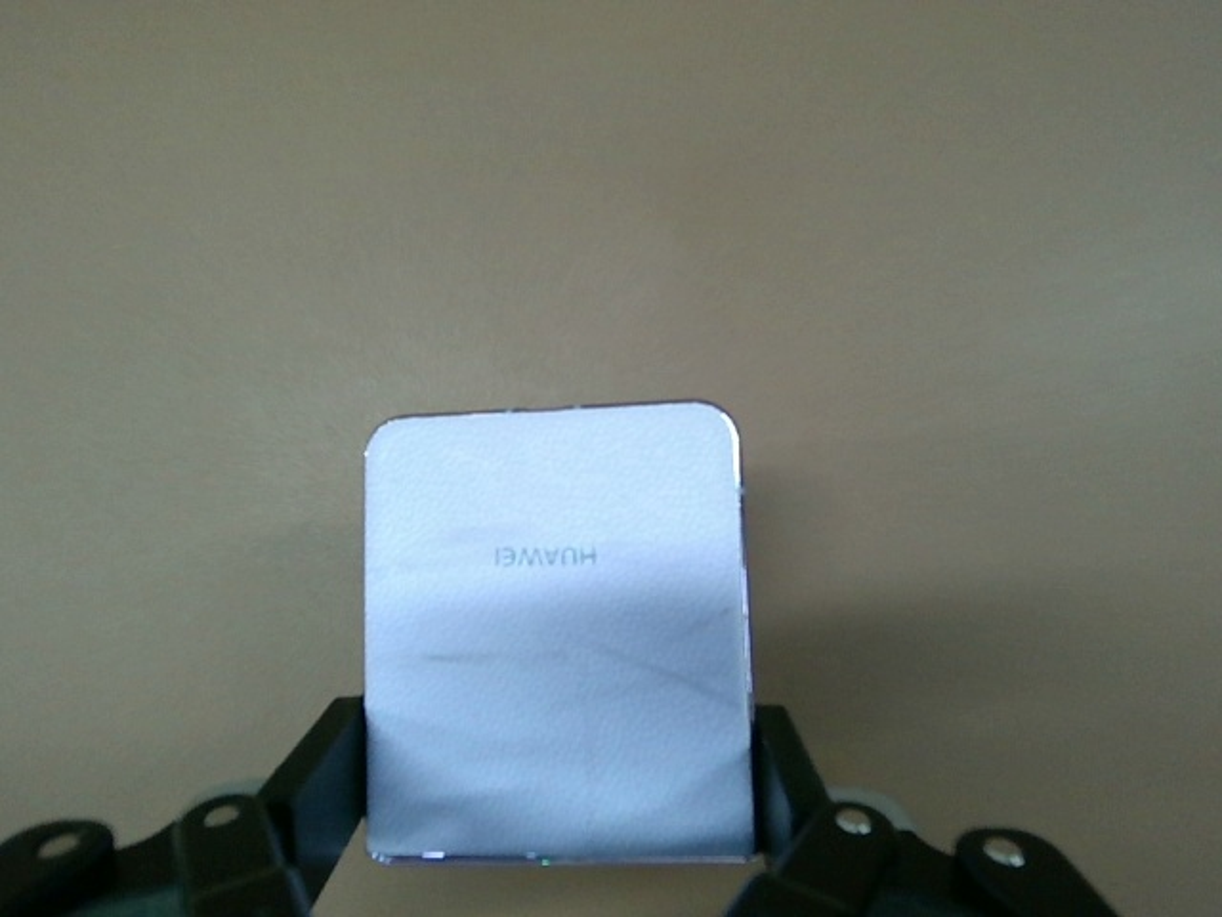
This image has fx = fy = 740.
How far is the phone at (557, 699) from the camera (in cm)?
13.9
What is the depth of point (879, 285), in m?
0.24
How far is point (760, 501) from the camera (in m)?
0.23
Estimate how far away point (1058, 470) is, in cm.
23.0
